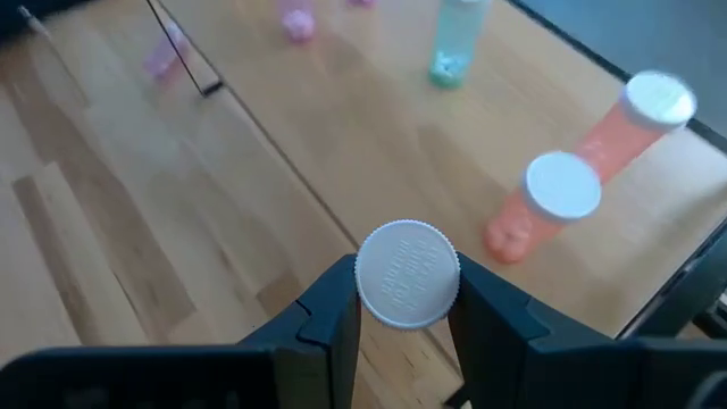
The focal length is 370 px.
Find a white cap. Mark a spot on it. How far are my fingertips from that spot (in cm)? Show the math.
Where the fingertips would meet: at (406, 268), depth: about 10.9 cm
White cap: at (407, 263), depth: about 8.7 cm
Forward = object depth - fingertip depth = 8.7 - 10.9 = -2.2 cm
Right of the fingertips: about -0.2 cm
Down from the fingertips: about -0.5 cm
Distance = sqrt(forward^2 + right^2 + down^2) = sqrt((-2.2)^2 + (-0.2)^2 + (-0.5)^2) = 2.3 cm
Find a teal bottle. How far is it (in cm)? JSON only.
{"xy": [460, 21], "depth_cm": 18.6}
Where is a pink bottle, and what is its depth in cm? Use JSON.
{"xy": [557, 198], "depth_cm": 12.7}
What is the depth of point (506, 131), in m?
0.216
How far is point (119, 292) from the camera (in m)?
0.318
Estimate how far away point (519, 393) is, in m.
0.062
